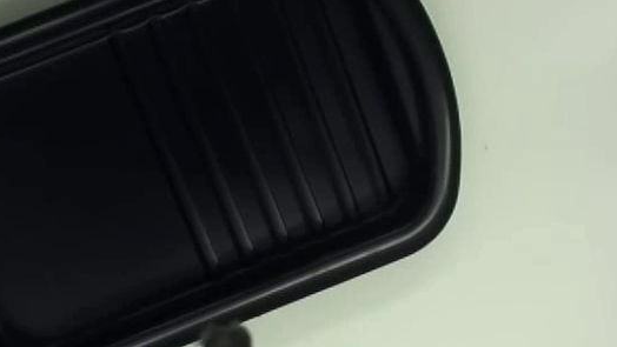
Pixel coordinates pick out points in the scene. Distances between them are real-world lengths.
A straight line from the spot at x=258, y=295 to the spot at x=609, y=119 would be 0.186 m long.
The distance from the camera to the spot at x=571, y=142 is 0.413 m.
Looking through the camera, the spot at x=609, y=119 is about 0.414 m away.
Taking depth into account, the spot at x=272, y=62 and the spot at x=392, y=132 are 0.063 m apart.
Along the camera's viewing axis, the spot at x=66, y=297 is 0.391 m out.
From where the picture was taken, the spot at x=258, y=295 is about 0.382 m away.
